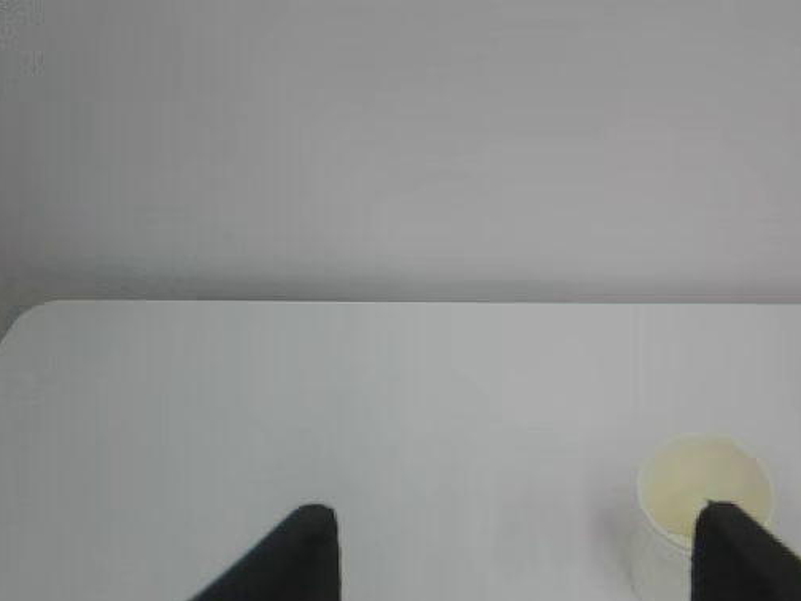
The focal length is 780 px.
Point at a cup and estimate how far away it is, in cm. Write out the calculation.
Location: (698, 469)
Endpoints: (633, 580), (743, 448)
Size in the image = sqrt((743 - 633)^2 + (580 - 448)^2) = 172 px
Physical size ≈ 9.4 cm
Depth = focal length * physical size / size in the image = 780 * 9.4 / 172 = 42.6 cm
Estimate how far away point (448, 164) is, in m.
0.57
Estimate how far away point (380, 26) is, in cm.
48.9
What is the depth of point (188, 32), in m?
0.50
